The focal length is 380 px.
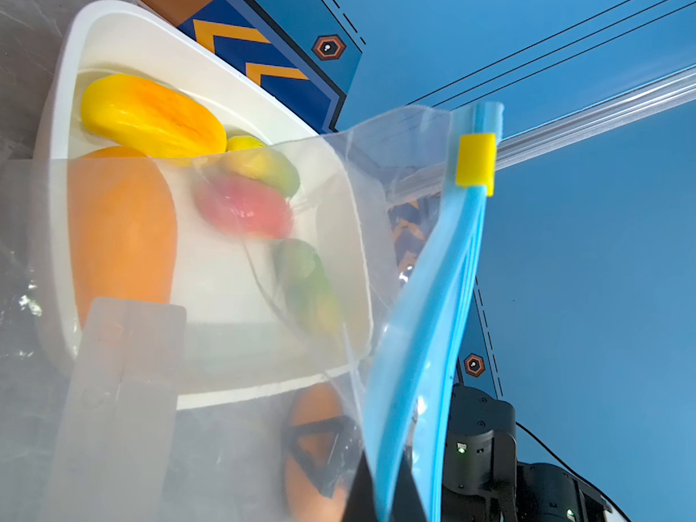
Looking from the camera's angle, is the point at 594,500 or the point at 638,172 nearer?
the point at 594,500

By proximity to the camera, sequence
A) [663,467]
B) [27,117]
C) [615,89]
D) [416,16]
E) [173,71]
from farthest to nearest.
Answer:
[615,89] > [663,467] > [416,16] > [173,71] > [27,117]

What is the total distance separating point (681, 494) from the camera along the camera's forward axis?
0.60 m

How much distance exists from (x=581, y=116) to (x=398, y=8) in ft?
1.59

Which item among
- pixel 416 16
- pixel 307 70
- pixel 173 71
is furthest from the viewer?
pixel 307 70

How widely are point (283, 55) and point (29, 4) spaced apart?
278mm

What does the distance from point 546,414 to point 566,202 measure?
0.41 meters

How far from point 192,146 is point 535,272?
2.261 ft

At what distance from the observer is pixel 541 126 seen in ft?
2.51

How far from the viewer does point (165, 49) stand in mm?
349

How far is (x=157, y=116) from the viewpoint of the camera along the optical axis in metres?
0.34

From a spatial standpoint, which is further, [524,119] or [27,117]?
[524,119]

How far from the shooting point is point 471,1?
1.562ft

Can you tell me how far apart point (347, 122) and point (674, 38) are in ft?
1.84

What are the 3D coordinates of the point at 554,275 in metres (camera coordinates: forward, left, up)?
(0.755, -0.432, -0.028)

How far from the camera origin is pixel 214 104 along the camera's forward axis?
1.349 ft

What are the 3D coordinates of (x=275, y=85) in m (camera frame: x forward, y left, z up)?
(0.583, 0.106, 0.249)

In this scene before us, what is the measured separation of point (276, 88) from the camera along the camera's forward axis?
23.23 inches

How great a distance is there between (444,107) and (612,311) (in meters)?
0.49

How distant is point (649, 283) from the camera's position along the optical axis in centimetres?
66.4

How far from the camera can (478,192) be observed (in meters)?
0.10

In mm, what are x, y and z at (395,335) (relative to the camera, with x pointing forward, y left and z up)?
(83, -11, -15)

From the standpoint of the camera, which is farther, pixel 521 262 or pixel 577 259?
pixel 521 262
